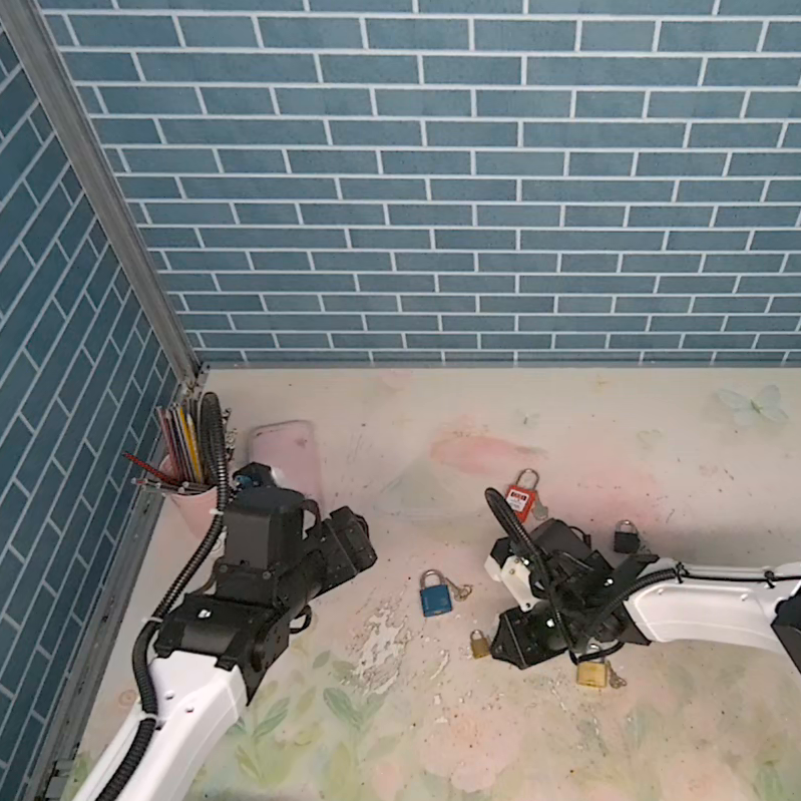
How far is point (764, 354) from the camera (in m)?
1.269
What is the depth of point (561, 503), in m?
1.060
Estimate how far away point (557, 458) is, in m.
1.113
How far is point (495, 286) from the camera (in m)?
1.158
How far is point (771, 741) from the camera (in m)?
0.834
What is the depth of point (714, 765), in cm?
82.0
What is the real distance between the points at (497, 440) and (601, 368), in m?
0.246
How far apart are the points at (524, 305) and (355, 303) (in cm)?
27.1
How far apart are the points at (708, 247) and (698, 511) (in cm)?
39.1
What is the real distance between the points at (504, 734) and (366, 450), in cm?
46.8
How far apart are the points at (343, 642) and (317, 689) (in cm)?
6.4
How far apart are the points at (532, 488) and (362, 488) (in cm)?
24.8
